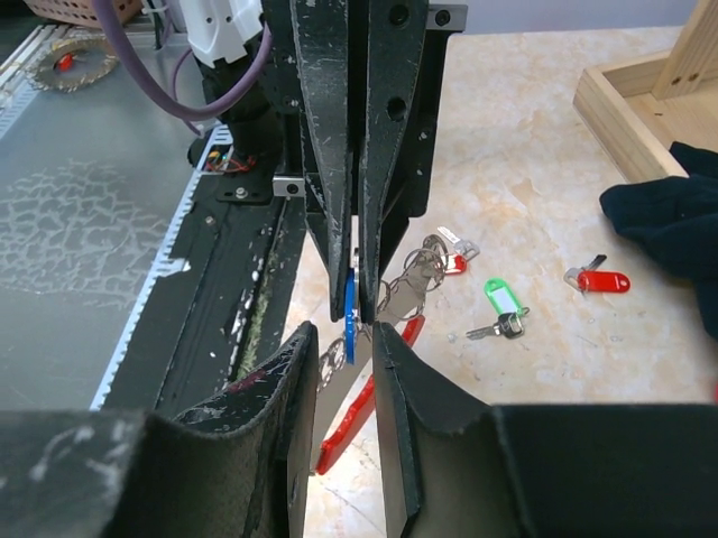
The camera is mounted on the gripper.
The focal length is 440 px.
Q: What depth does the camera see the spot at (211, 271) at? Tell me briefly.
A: The estimated depth of the spot at (211, 271) from the camera is 0.481 m.
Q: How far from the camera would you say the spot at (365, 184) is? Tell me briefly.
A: Looking through the camera, the spot at (365, 184) is about 0.162 m away.
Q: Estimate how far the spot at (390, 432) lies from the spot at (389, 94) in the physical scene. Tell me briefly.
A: The spot at (389, 94) and the spot at (390, 432) are 0.123 m apart.
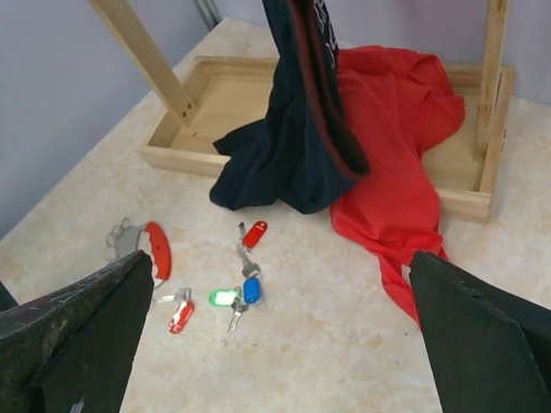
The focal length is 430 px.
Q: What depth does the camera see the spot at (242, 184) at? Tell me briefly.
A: The estimated depth of the spot at (242, 184) from the camera is 0.647 m.
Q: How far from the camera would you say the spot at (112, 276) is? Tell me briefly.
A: Looking through the camera, the spot at (112, 276) is about 0.117 m away.
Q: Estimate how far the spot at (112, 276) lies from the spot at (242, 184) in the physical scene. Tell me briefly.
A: The spot at (242, 184) and the spot at (112, 276) are 0.533 m apart.
